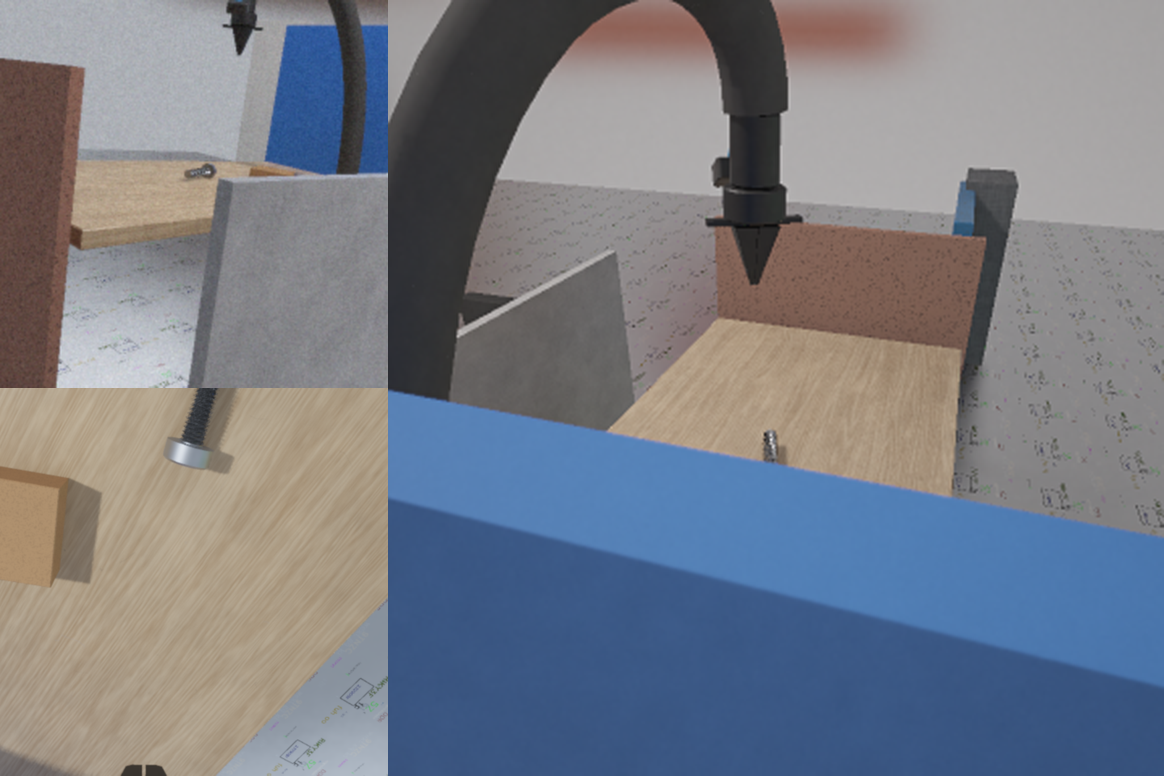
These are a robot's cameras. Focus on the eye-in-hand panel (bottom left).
How far does the bolt sit to either side of the jaws?
A: right: 0.04 m
B: left: 0.04 m
=> A: right: 0.04 m
How far does the box sit to either side of the jaws?
A: left: 0.12 m
B: right: 0.12 m
=> A: left: 0.12 m
Moving forward 0.2 m along where it's aimed, does the hand stay short of the box?
A: Yes
B: No
=> A: Yes
Please tell me how far I should go up or down in the gripper's own frame to center on the bolt.
A: up: 0.05 m
B: down: 0.05 m
=> A: up: 0.05 m
